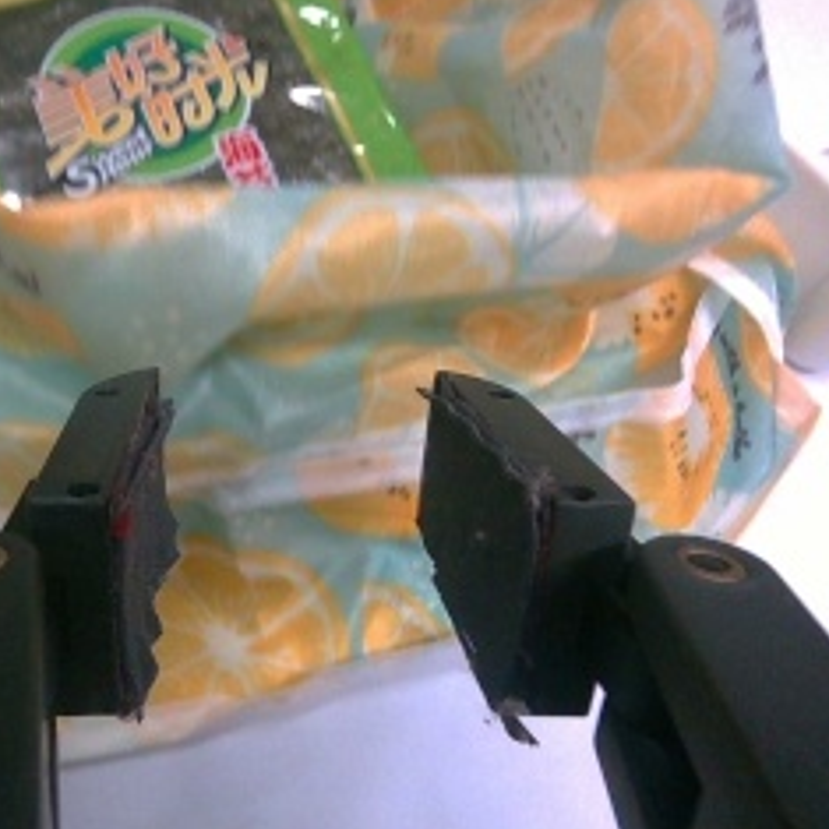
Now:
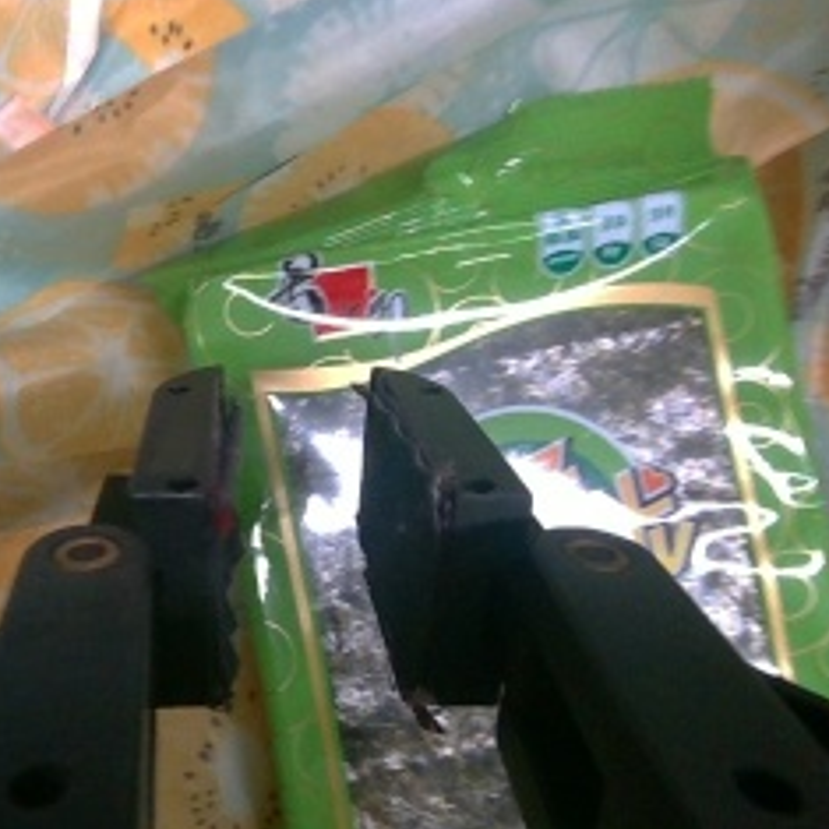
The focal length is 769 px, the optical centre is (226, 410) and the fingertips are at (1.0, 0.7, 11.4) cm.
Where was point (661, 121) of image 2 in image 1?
out of view
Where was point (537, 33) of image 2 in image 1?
out of view
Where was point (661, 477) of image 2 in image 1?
[236, 40]
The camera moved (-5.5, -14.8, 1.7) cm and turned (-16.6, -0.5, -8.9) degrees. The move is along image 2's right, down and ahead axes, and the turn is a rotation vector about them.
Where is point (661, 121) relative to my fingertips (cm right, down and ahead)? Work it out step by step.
Match in image 1: out of view, so can't triangulate
Depth ≈ 14.4 cm
Right of the camera = (x - centre x) * depth / focal length = (661 - 226) * 14.4 / 769 = 8.1 cm
Down from the camera = (y - centre y) * depth / focal length = (121 - 410) * 14.4 / 769 = -5.4 cm
Offset = (right, down, depth) - fingertips = (8.1, -5.4, 14.4) - (1.0, 0.7, 11.4) = (7.1, -6.1, 3.0) cm
Between the fingers? no
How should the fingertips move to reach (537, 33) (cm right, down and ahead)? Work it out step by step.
Match in image 1: out of view, so can't triangulate
Depth ≈ 13.6 cm
Right of the camera = (x - centre x) * depth / focal length = (537 - 226) * 13.6 / 769 = 5.5 cm
Down from the camera = (y - centre y) * depth / focal length = (33 - 410) * 13.6 / 769 = -6.7 cm
Offset = (right, down, depth) - fingertips = (5.5, -6.7, 13.6) - (1.0, 0.7, 11.4) = (4.5, -7.4, 2.2) cm
Between the fingers? no
